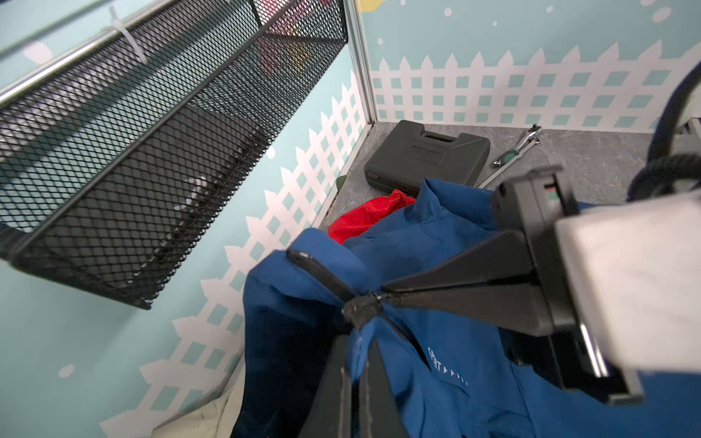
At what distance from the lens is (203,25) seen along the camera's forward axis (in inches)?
11.86

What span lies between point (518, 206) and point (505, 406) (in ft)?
0.70

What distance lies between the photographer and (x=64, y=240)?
4.86 inches

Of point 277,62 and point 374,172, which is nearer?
point 277,62

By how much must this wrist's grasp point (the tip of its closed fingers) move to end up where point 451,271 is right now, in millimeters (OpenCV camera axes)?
(53, -21, 37)

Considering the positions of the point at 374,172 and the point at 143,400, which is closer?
the point at 143,400

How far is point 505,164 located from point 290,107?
0.50 metres

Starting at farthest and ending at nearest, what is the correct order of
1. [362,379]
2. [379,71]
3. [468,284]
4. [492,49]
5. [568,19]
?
1. [379,71]
2. [492,49]
3. [568,19]
4. [468,284]
5. [362,379]

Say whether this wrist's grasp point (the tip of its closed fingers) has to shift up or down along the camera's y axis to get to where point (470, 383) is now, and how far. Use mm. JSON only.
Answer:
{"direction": "down", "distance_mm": 111}

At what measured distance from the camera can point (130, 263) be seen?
15.3cm

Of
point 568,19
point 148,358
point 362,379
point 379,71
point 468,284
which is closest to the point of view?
point 362,379

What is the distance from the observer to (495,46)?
0.55 m

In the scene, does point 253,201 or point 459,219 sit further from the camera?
point 253,201

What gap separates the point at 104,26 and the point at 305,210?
0.42m

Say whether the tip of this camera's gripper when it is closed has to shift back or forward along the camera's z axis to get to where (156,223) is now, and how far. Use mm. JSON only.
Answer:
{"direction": "forward", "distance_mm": 68}

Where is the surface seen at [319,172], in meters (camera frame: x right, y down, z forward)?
(-0.087, -0.099, 0.633)

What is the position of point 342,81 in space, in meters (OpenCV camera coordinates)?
(-0.030, -0.331, 0.662)

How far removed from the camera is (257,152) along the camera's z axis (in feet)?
0.78

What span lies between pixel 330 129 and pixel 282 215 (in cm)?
25.5

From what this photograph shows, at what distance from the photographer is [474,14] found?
0.52m

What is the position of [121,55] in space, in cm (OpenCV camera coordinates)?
(-22.5, -14.3, 23.7)

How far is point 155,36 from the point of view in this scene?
258 millimetres

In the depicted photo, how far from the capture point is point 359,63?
2.256ft

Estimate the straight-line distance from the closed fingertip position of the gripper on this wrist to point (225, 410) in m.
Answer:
0.41

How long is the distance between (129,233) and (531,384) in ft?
1.14

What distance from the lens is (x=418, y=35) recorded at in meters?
0.60

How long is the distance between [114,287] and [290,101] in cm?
20.7
